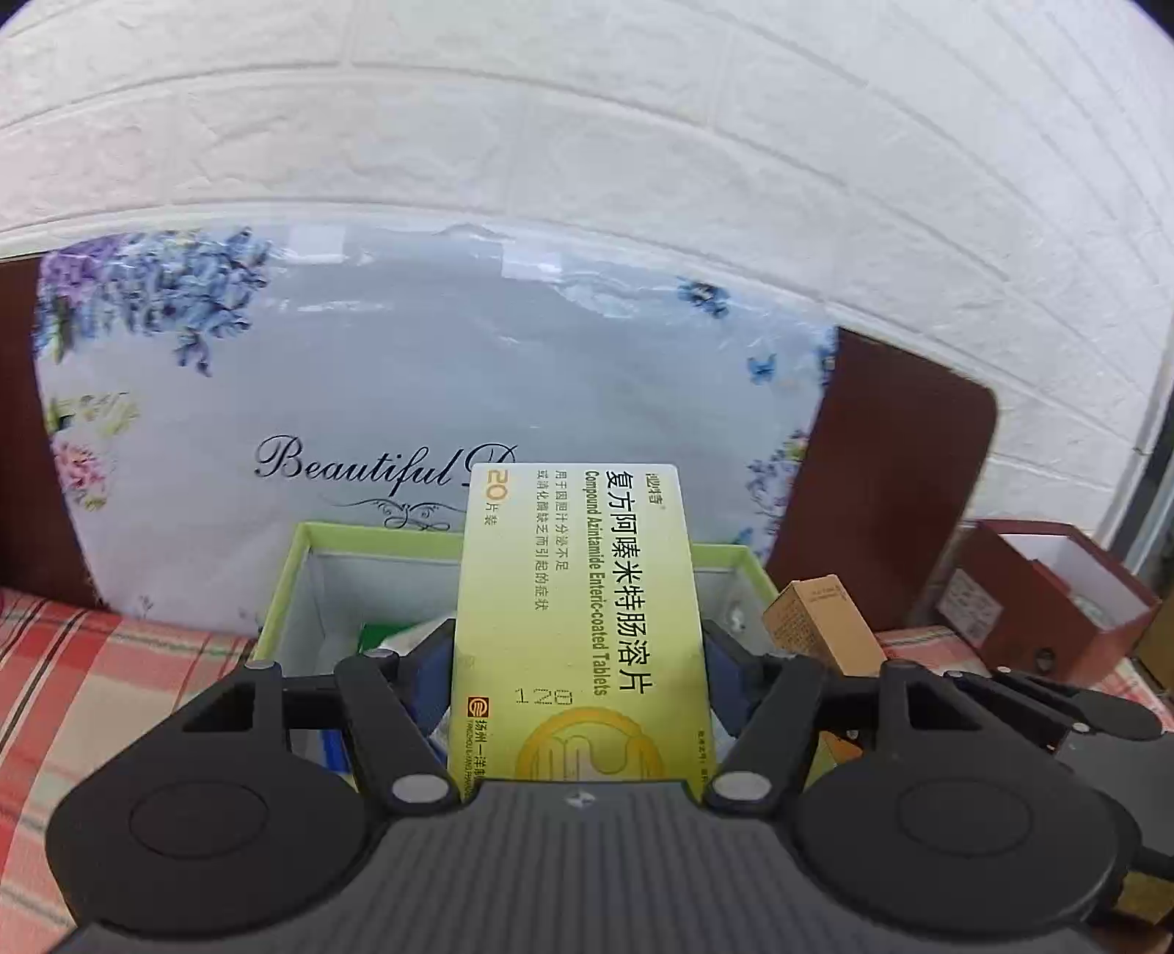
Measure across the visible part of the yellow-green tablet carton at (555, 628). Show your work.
Physical size ≈ 6.1 cm
Endpoints: (456, 627), (700, 630)
Apparent size = sqrt((700 - 456)^2 + (630 - 627)^2) = 244 px
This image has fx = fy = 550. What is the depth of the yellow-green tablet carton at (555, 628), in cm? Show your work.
Depth = focal length * physical size / apparent size = 550 * 6.1 / 244 = 13.8 cm
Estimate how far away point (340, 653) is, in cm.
31.8
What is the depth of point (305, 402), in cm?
25.2
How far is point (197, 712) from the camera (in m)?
0.069
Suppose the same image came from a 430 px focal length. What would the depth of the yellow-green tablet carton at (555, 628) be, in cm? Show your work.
Depth = focal length * physical size / apparent size = 430 * 6.1 / 244 = 10.8 cm
